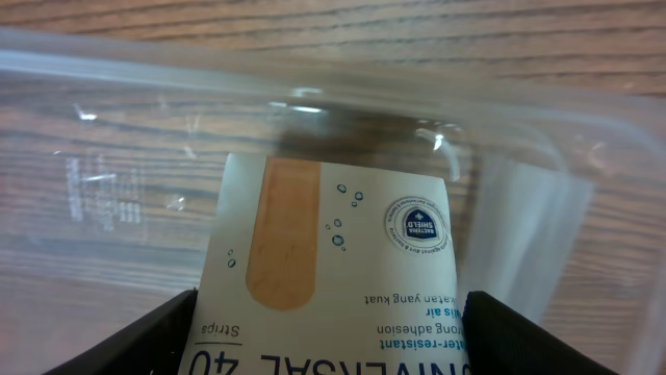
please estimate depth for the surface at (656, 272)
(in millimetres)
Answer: 168
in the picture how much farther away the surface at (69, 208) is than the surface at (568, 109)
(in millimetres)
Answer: 34
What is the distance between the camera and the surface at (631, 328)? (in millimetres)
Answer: 176
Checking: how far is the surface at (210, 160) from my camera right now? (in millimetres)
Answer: 174
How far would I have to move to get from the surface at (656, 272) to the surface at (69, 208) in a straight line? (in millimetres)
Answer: 312
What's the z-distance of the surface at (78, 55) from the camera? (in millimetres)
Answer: 167
